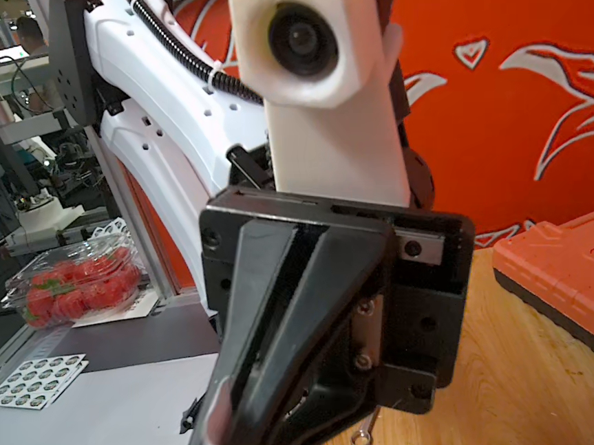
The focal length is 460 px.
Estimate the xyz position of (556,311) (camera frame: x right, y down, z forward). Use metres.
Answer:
(0.287, 0.093, 0.492)

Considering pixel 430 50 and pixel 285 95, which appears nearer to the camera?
pixel 285 95

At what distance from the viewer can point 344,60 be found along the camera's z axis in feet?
0.450

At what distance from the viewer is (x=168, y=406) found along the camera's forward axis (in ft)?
1.813

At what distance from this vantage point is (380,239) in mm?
148

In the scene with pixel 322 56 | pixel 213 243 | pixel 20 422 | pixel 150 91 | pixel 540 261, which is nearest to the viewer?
pixel 322 56

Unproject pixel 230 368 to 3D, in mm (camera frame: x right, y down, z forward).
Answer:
(-18, 38, 125)

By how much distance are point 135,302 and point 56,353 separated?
0.142m

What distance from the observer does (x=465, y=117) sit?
68.1cm

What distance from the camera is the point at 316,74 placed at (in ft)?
0.471

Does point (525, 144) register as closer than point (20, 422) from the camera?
No

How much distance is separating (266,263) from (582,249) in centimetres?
50.7

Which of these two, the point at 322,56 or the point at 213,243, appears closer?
the point at 322,56

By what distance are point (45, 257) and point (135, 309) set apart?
237mm

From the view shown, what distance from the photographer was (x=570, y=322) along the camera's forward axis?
0.472m

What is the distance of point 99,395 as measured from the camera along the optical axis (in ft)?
1.998

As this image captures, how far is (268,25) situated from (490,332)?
0.480 metres

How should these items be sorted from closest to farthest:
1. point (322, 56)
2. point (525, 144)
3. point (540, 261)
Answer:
point (322, 56) < point (540, 261) < point (525, 144)

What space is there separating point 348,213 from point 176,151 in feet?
0.876

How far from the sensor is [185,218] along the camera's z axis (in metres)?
0.403

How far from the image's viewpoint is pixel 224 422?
0.114 m

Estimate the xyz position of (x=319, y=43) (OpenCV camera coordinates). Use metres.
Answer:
(0.007, -0.048, 0.141)

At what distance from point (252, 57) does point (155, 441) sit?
0.472 m
